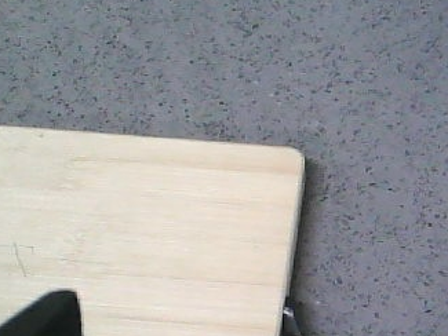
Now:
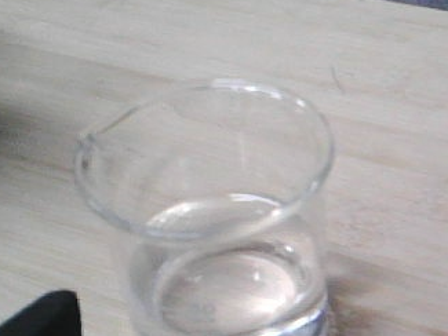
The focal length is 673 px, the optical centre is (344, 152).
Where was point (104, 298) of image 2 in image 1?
out of view
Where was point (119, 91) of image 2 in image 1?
out of view
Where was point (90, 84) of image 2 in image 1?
out of view
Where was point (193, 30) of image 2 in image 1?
out of view
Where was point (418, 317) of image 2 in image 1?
out of view
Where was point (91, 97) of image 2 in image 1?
out of view
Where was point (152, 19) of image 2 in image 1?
out of view
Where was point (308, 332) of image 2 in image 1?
out of view
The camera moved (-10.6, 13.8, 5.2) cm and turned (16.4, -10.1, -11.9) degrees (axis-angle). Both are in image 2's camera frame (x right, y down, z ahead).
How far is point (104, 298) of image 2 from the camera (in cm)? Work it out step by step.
Same point in image 1: out of view, so can't triangulate
Depth by eye ≈ 16.9 cm
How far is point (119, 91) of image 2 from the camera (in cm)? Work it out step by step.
Same point in image 1: out of view, so can't triangulate
Depth by eye ≈ 24.9 cm
